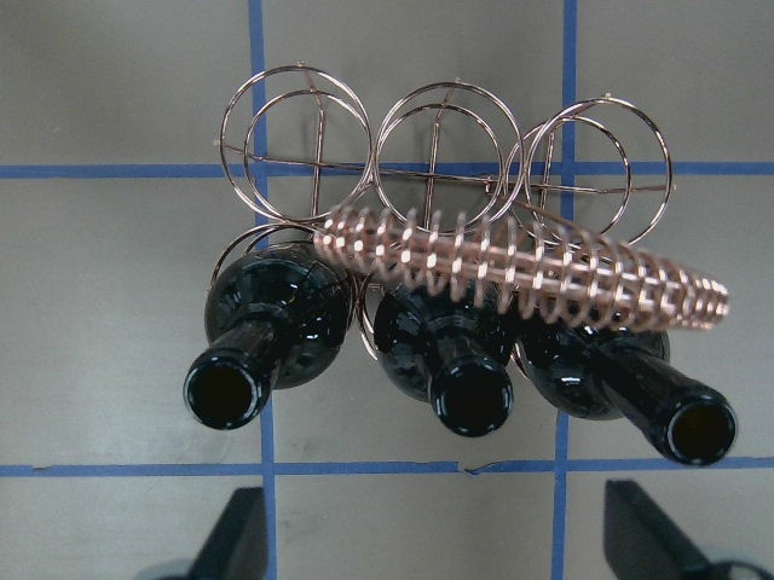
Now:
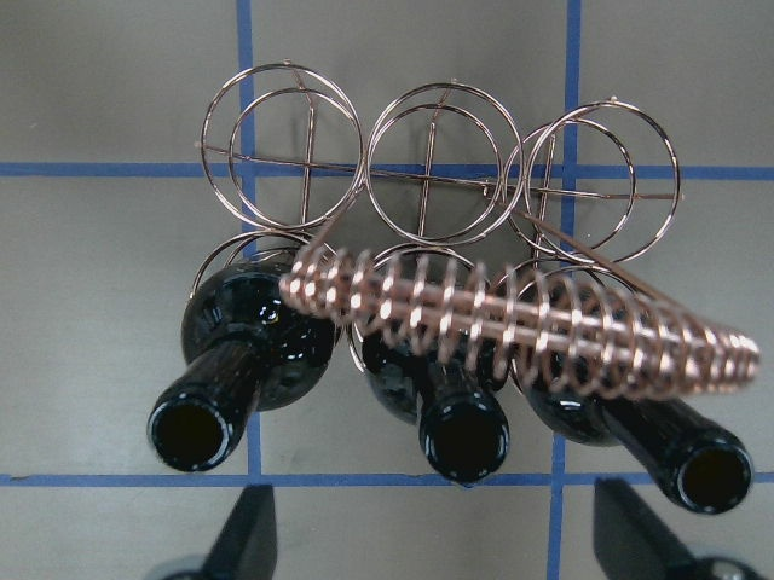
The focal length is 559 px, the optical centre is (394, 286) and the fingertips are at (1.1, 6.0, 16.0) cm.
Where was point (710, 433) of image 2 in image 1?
[697, 390]
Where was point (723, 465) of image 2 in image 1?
[710, 421]
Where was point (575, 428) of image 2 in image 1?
[575, 402]
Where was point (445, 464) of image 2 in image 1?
[455, 420]
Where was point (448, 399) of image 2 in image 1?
[456, 361]
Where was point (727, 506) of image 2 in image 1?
[714, 458]
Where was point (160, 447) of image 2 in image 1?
[195, 407]
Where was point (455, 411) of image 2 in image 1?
[464, 370]
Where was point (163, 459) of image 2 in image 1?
[198, 420]
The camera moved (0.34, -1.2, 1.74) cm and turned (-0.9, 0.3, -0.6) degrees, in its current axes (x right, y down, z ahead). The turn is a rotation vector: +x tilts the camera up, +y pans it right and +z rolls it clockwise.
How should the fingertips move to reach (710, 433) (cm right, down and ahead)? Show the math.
Match in image 1: (697, 390)
Lens distortion: small
Corrected for the turn = (697, 390) rotated by (0.9, -0.3, 0.6) degrees = (691, 384)
Parallax in y = 384 - 433 = -49 px
Pixels from centre = 384 - 286 = 98 px
Depth = (focal length * move down - pixels from centre * move ahead) / parallax = (559 * (-1.2) - 98 * 1.74) / (-49) = (-670.8 - 170.52) / (-49) = -841.32 / (-49) = 17.2 cm
Right of the camera = (x - centre x) * depth / focal length = (710 - 394) * 17.2 / 559 = 9.7 cm
Down from the camera = (y - centre y) * depth / focal length = (433 - 286) * 17.2 / 559 = 4.5 cm
From the fingertips = (right, down, depth) - fingertips = (9.7, 4.5, 17.2) - (1.1, 6.0, 16.0) = (8.6, -1.5, 1.2) cm
Between the fingers? no
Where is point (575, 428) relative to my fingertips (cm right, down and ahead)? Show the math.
Match in image 1: (575, 402)
Lens distortion: small
Corrected for the turn = (575, 402) rotated by (0.9, -0.3, 0.6) degrees = (570, 395)
Parallax in y = 395 - 428 = -33 px
Pixels from centre = 395 - 286 = 109 px
Depth = (focal length * move down - pixels from centre * move ahead) / parallax = (559 * (-1.2) - 109 * 1.74) / (-33) = (-670.8 - 189.66) / (-33) = -860.46 / (-33) = 26.1 cm
Right of the camera = (x - centre x) * depth / focal length = (575 - 394) * 26.1 / 559 = 8.5 cm
Down from the camera = (y - centre y) * depth / focal length = (428 - 286) * 26.1 / 559 = 6.6 cm
From the fingertips = (right, down, depth) - fingertips = (8.5, 6.6, 26.1) - (1.1, 6.0, 16.0) = (7.4, 0.6, 10.1) cm
Between the fingers? no
